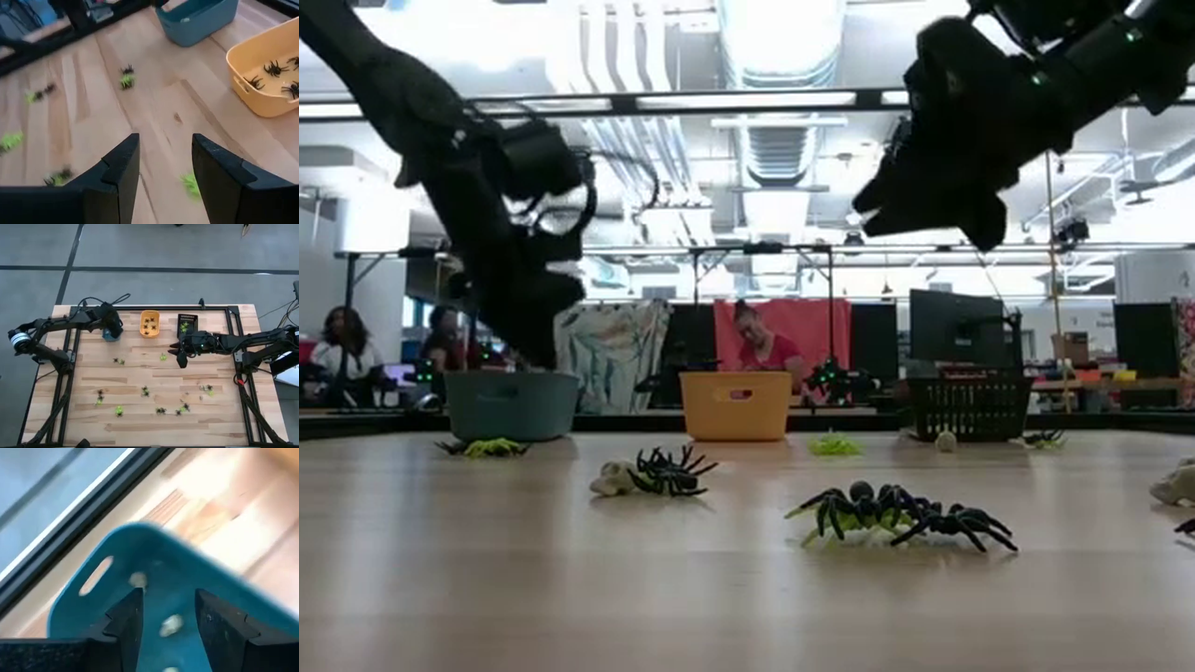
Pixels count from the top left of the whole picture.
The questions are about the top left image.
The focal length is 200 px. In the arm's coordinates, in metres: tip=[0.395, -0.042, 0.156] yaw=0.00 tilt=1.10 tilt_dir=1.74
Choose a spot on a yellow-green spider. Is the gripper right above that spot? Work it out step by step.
Yellow-green spider: at (190, 184)
Where the gripper would land: (205, 214)
Offset right in the picture ≈ -0.011 m
Offset up in the picture ≈ 0.033 m
Picture right, in the arm's axes = (cos(yaw), sin(yaw)) = (cos(0.00), sin(0.00)) = (1.000, 0.000)
Picture up, in the arm's axes = (-sin(yaw), cos(yaw)) = (0.000, 1.000)
Move = offset right × picture right + offset up × picture up = -0.011 × (1.000, 0.000) + 0.033 × (0.000, 1.000) = (-0.011, 0.033) m
New position = tip + move = (0.395, -0.042) + (-0.011, 0.033) = (0.384, -0.009) m
Distance to move = √((-0.011)² + 0.033²) = 0.035 m
Lined up (within 0.02 m)? 0.035 ≥ 0.02, so no
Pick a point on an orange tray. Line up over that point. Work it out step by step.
Orange tray: at (282, 68)
Where the gripper would land: (205, 214)
Offset right in the picture ≈ 0.147 m
Offset up in the picture ≈ 0.186 m
Picture right, in the arm's axes = (cos(yaw), sin(yaw)) = (cos(0.00), sin(0.00)) = (1.000, 0.000)
Picture up, in the arm's axes = (-sin(yaw), cos(yaw)) = (0.000, 1.000)
Move = offset right × picture right + offset up × picture up = 0.147 × (1.000, 0.000) + 0.186 × (0.000, 1.000) = (0.147, 0.186) m
New position = tip + move = (0.395, -0.042) + (0.147, 0.186) = (0.542, 0.144) m
Distance to move = √(0.147² + 0.186²) = 0.237 m
Lined up before moving (within 0.02 m)? 0.237 ≥ 0.02, so no
